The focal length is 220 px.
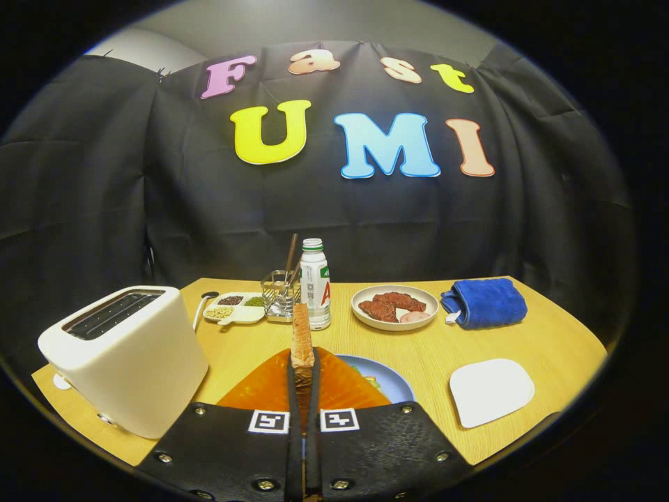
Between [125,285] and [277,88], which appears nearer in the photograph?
[125,285]

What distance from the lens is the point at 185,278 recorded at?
75.6 centimetres

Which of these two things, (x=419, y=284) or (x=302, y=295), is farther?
(x=419, y=284)

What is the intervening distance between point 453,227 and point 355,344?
0.612 m

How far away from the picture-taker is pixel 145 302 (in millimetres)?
197

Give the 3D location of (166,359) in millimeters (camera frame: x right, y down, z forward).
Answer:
(-186, 145, 172)

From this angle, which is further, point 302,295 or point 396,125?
point 396,125

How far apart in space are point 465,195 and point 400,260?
390 mm

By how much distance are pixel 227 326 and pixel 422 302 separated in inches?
17.79

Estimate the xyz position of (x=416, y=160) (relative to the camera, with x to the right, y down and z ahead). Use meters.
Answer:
(0.304, -0.368, 0.703)

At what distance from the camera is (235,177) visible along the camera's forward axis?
0.714m

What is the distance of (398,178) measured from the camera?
2.362ft

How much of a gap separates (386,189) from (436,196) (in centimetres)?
19.0

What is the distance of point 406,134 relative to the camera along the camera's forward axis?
0.686 metres

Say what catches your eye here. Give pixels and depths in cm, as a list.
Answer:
- tabletop [427, 345]: 36.1 cm
- plate [389, 380]: 25.1 cm

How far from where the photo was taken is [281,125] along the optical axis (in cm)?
69.8

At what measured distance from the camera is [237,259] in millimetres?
760

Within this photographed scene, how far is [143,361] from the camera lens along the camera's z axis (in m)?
0.133
